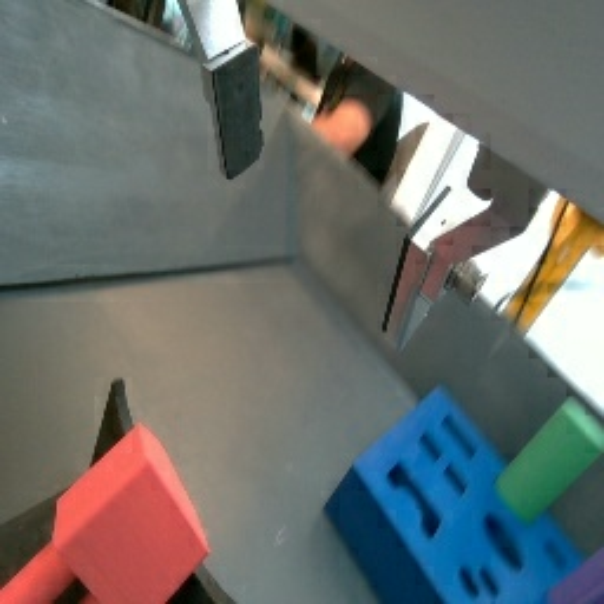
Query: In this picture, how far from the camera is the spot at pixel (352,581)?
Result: Close to 11.8 in.
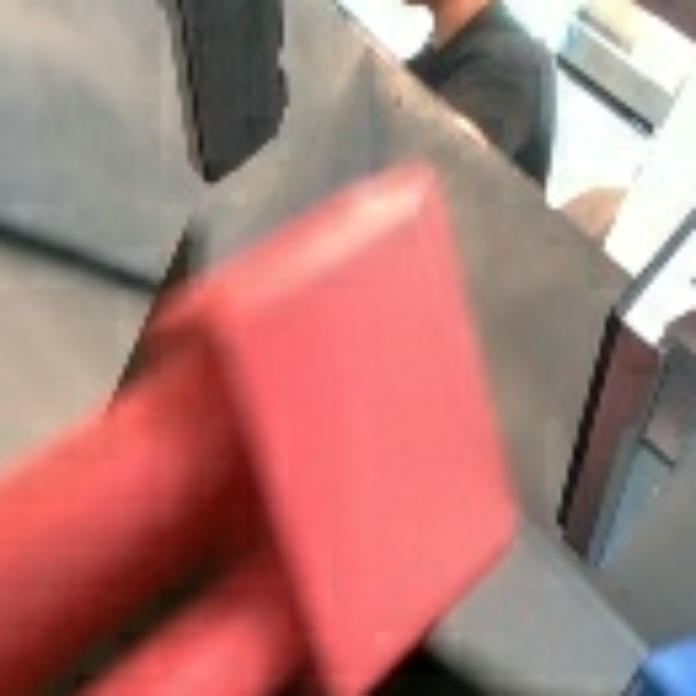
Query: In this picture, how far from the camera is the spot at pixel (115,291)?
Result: Close to 15.1 in.
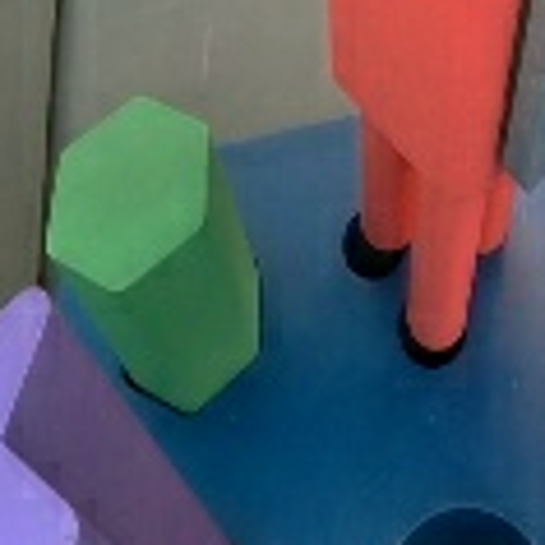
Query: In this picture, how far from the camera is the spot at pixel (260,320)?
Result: Close to 8.3 in.
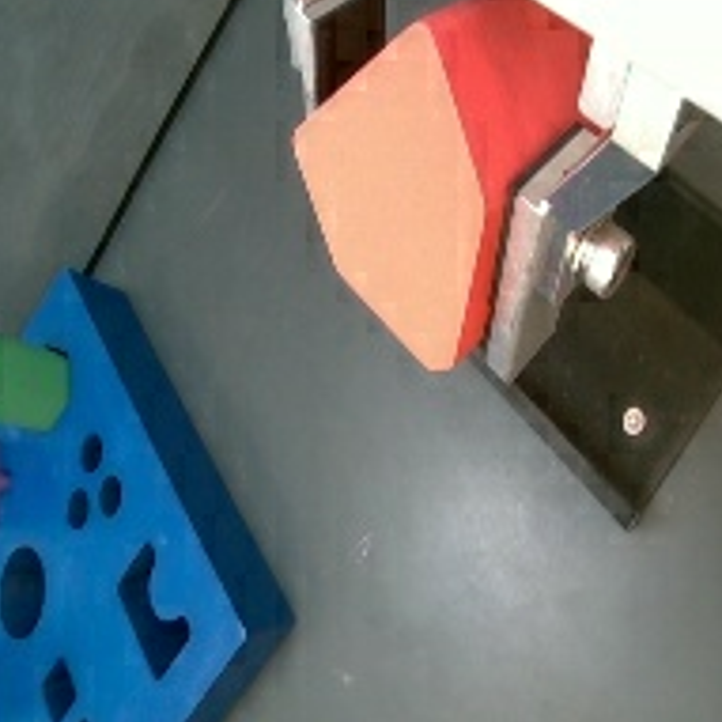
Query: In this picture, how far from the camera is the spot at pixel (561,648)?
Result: Close to 11.2 in.
